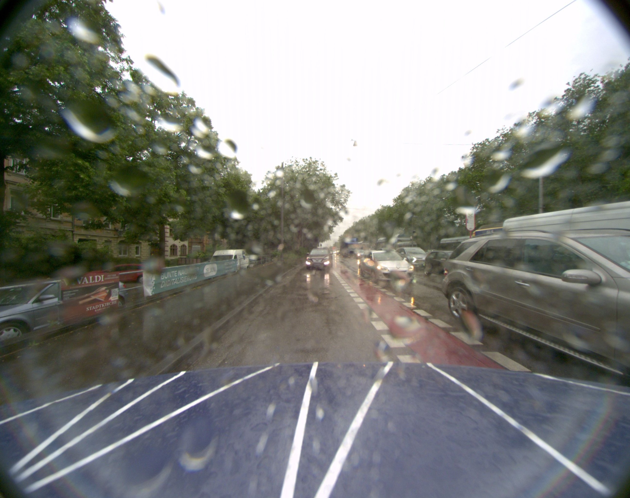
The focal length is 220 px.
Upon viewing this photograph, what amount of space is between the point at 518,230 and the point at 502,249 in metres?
4.12

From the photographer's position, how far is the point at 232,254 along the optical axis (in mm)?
18776

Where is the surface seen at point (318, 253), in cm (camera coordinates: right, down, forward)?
(13, 15, 1664)

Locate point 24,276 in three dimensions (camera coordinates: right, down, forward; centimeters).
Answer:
(-1935, 167, 1465)

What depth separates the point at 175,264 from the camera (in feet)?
117

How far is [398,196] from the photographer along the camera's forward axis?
255 feet

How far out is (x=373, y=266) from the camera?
10.1 meters

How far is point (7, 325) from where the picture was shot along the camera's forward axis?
327 centimetres

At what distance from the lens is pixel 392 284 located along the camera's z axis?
9.22 metres

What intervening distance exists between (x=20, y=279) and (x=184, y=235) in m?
15.2

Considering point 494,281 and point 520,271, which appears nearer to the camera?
point 520,271

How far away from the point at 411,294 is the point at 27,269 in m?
23.5

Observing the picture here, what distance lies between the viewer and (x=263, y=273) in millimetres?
14081

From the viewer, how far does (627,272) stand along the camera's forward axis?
10.4 ft

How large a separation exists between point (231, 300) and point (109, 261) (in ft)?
69.6

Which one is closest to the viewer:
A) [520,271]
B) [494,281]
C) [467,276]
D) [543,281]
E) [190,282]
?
[543,281]

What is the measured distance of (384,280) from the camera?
30.5ft

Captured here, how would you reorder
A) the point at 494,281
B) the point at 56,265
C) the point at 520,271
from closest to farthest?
the point at 520,271 < the point at 494,281 < the point at 56,265

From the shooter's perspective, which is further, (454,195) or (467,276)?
(454,195)

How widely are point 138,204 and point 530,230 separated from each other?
49.5 ft

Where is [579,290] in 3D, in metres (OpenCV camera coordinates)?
(2.78, 0.42, 2.34)

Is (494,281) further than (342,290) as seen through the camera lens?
No

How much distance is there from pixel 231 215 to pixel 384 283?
2412cm
